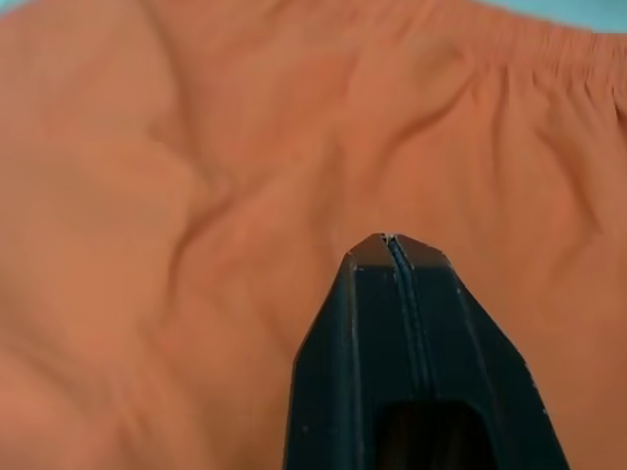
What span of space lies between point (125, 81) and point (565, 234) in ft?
0.592

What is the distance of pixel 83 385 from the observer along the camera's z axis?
14.6cm

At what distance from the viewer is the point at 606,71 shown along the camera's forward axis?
0.220 meters

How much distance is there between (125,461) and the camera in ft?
0.437

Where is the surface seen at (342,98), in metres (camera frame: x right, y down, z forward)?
(0.011, -0.055, 0.209)

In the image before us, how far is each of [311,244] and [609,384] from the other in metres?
0.097

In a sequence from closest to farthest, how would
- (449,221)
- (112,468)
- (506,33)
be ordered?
(112,468)
(449,221)
(506,33)

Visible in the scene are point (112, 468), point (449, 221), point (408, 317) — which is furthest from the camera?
point (449, 221)

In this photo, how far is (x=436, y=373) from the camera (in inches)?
2.41

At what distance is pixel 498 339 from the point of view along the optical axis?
67 mm

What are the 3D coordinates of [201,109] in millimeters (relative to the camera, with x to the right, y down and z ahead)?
(-45, -51, 212)

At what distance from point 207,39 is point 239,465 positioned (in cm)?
18.7

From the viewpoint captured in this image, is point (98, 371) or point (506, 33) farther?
point (506, 33)

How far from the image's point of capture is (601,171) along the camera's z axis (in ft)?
0.618

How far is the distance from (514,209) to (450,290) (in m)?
0.122

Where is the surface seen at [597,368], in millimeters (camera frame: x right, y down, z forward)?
(82, 39, 147)

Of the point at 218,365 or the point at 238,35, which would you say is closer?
the point at 218,365

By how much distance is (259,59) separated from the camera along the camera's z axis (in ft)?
0.756

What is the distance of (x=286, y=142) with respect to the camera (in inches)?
7.70

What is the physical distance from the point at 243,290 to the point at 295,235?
0.025m

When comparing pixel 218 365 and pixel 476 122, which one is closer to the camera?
pixel 218 365

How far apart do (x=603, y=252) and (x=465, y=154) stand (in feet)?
0.197

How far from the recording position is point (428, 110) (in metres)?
0.210
